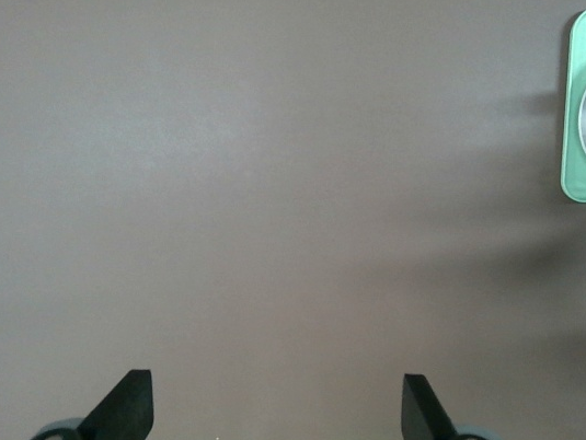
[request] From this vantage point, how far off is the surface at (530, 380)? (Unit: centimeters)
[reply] approximately 64.4 cm
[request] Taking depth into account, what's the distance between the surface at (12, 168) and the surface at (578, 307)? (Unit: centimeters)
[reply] approximately 88.1 cm
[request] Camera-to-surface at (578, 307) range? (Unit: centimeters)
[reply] approximately 62.9 cm
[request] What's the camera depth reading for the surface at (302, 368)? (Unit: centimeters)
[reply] approximately 65.7 cm
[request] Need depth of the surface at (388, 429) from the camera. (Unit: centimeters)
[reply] approximately 66.3 cm
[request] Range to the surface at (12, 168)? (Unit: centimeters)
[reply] approximately 64.1 cm
